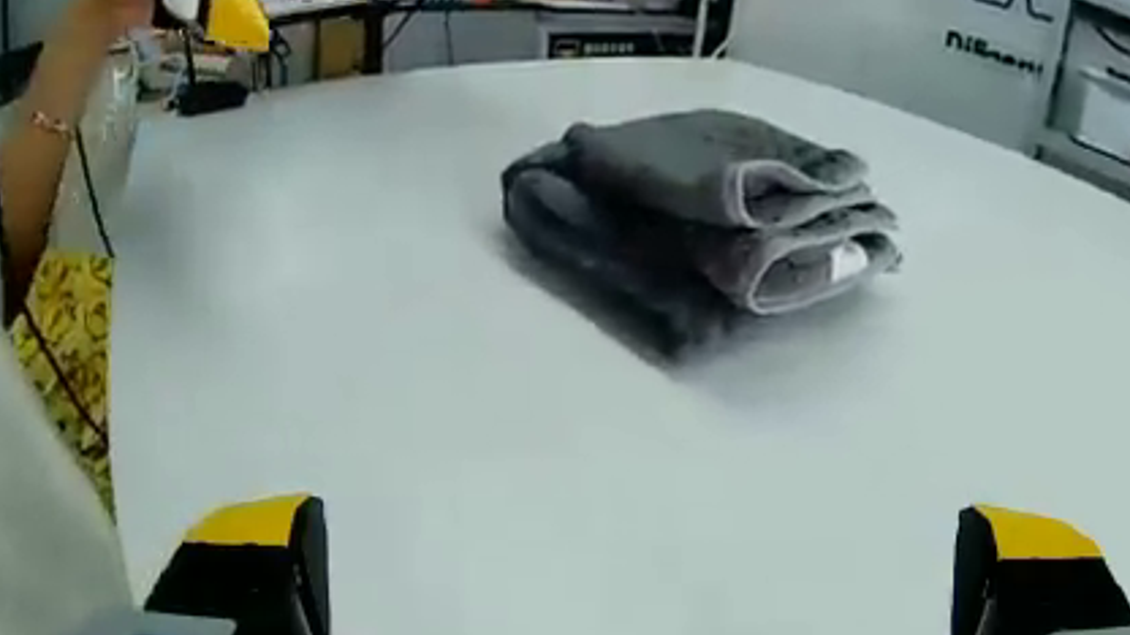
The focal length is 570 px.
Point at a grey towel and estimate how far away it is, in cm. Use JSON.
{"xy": [707, 166], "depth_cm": 27.0}
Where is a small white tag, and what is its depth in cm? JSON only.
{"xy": [846, 259], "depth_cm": 28.1}
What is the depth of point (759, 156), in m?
0.307
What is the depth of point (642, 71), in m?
0.992
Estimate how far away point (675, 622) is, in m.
0.139
